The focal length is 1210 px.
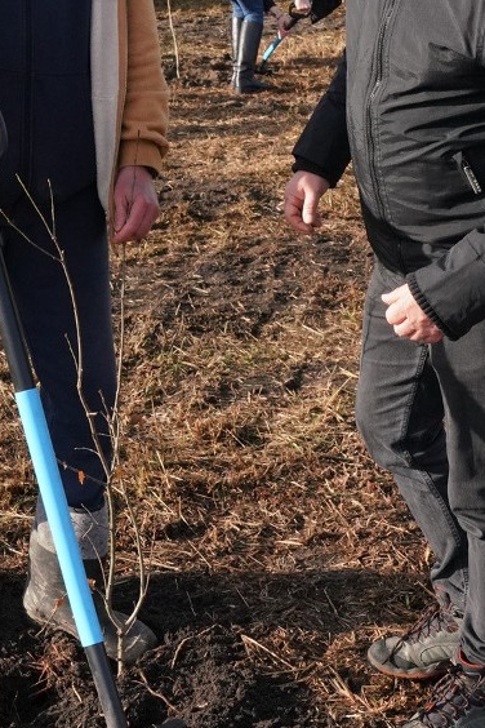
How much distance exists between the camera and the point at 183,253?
5636mm

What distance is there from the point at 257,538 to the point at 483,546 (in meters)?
1.08

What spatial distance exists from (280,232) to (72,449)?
10.3 ft

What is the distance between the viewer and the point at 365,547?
3395 millimetres

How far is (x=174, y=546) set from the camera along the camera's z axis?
341cm

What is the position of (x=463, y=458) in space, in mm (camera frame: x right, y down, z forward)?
(430, 181, 2400)

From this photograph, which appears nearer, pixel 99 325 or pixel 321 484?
pixel 99 325

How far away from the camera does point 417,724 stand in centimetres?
265

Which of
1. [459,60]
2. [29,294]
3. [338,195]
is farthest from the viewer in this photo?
[338,195]

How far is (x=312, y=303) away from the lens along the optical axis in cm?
504

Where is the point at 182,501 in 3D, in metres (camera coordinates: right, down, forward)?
(-0.17, 0.39, 3.60)

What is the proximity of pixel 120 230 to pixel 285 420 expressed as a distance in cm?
145

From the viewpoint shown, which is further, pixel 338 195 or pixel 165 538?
pixel 338 195

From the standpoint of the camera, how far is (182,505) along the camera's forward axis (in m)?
3.57

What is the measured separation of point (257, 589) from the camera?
10.6ft

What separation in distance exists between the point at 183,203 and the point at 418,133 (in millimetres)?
4084

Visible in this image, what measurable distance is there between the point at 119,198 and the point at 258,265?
8.90 ft

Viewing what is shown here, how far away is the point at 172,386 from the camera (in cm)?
432

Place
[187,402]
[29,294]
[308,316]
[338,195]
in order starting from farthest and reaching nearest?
[338,195]
[308,316]
[187,402]
[29,294]

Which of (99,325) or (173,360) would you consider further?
(173,360)

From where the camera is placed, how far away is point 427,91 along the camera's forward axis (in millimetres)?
2173

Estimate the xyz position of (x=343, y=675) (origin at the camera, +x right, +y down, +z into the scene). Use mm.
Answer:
(233, 710, 2909)

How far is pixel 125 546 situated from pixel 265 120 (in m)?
5.27
